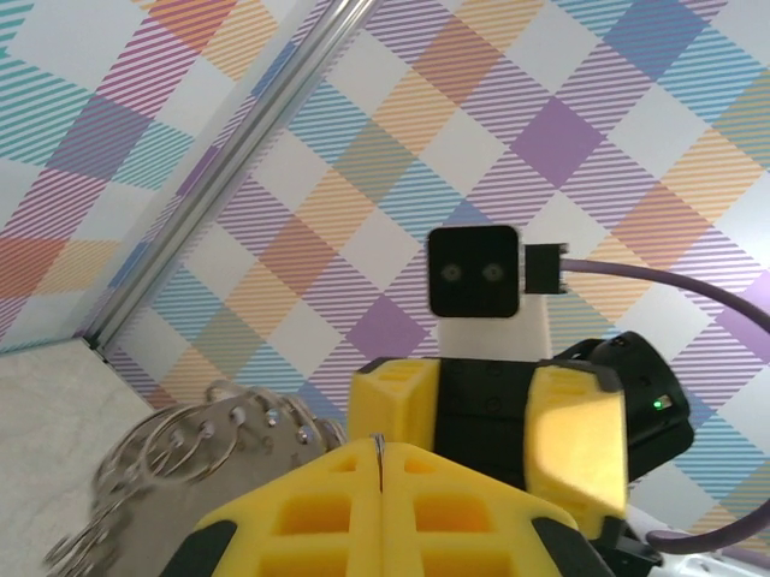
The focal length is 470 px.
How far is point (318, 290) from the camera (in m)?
0.702
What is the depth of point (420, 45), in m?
0.648
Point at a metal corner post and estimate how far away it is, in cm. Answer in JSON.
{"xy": [343, 18], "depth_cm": 64.6}
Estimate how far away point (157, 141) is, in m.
0.555
